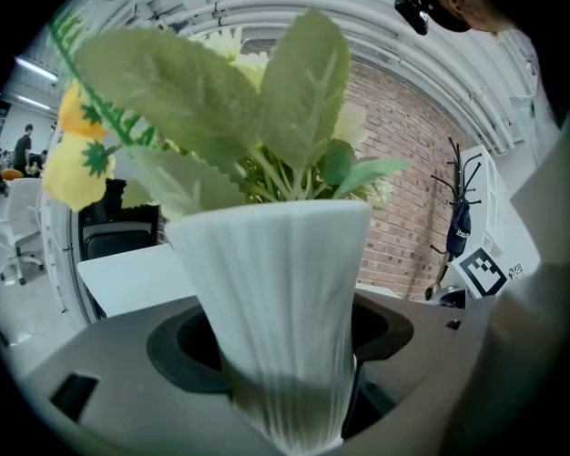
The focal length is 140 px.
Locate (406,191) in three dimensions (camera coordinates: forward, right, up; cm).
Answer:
(70.6, 78.7, 23.5)

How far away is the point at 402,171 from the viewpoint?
0.69m

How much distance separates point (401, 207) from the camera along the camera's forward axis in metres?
0.71

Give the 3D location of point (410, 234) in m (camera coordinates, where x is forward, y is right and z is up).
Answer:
(0.726, 0.827, -0.043)

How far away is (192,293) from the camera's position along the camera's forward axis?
32.6cm

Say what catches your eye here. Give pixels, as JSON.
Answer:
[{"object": "white ribbed vase", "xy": [278, 305]}]

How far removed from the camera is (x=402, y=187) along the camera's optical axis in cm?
70.5

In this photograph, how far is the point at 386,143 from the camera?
2.247 feet

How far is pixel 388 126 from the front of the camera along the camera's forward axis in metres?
0.67

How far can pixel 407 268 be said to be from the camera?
0.74 metres

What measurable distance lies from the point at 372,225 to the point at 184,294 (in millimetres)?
917

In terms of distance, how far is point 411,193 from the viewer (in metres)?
0.71
